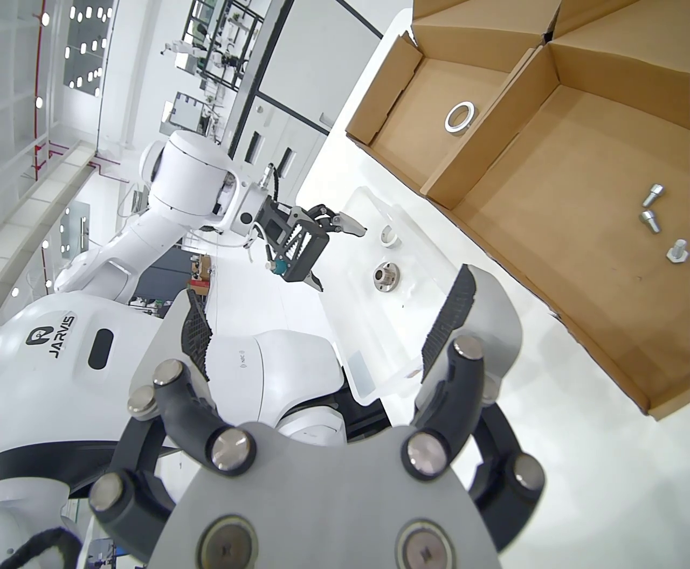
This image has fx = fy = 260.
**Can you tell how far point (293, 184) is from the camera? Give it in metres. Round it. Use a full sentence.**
Point (293, 184) is at a depth of 1.09 m.

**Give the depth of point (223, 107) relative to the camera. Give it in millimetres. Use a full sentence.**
In camera coordinates, point (223, 107) has a depth of 4235 mm.

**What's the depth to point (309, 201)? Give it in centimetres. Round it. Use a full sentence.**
The distance between the lens and point (309, 201) is 85 cm.

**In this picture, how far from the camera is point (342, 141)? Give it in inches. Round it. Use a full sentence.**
Relative to the camera, point (342, 141) sits at a depth of 28 in.

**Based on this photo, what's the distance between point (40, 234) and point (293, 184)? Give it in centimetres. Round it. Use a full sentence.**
The distance from point (40, 234) to point (293, 184) is 632 cm.

